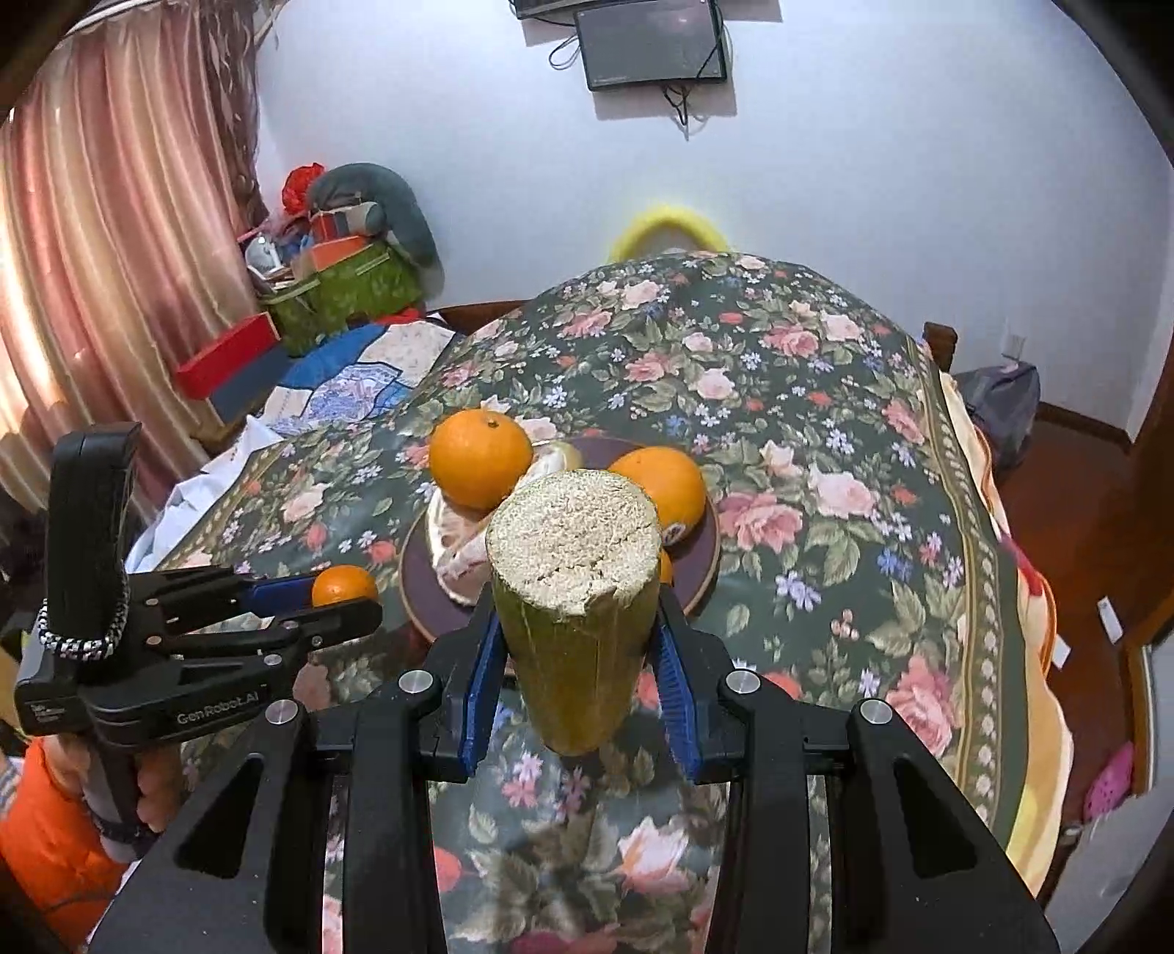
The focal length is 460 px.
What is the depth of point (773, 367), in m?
0.41
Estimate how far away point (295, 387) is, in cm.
88.2
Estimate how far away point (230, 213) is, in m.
1.20
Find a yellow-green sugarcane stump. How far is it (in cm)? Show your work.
Location: (572, 544)
Edges: (501, 623), (657, 600)
Size in the image = √((657 − 501)² + (623 − 600)²) = 158 px
Actual size ≈ 3.3 cm
Depth = focal length × actual size / size in the image = 460 × 3.3 / 158 = 9.6 cm
